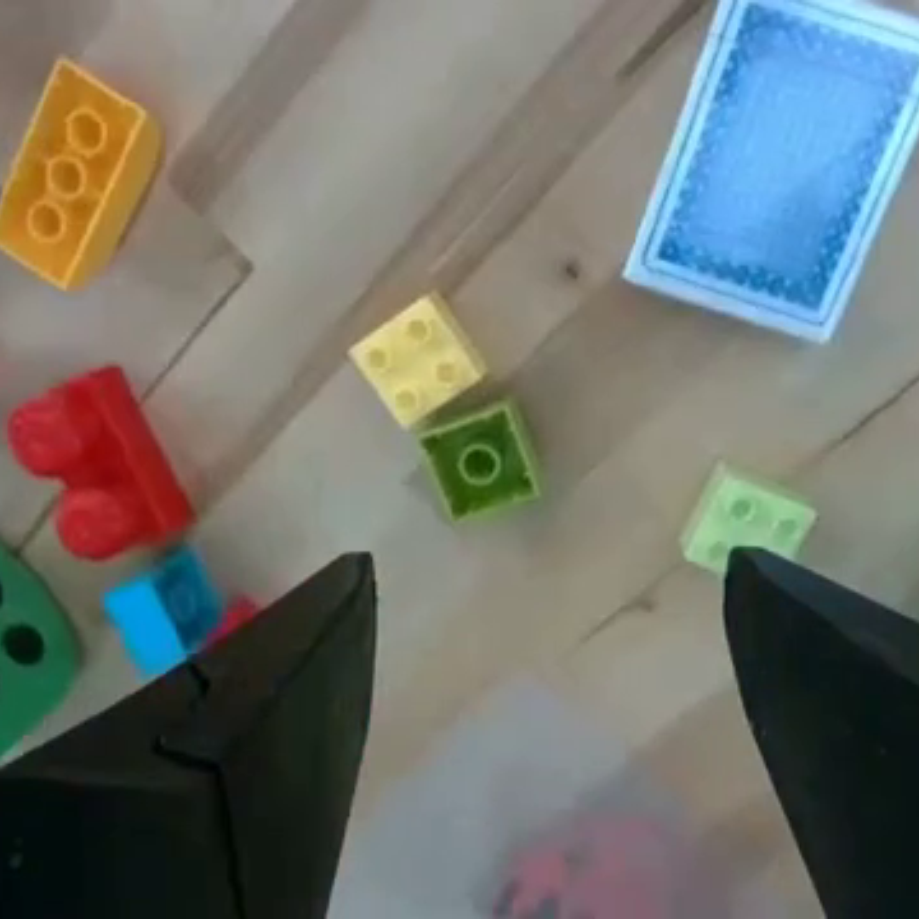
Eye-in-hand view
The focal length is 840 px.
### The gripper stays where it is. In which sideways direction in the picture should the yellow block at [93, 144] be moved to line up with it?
Right

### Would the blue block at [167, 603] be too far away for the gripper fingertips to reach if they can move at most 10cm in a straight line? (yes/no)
Yes

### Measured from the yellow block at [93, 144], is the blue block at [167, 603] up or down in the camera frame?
Down

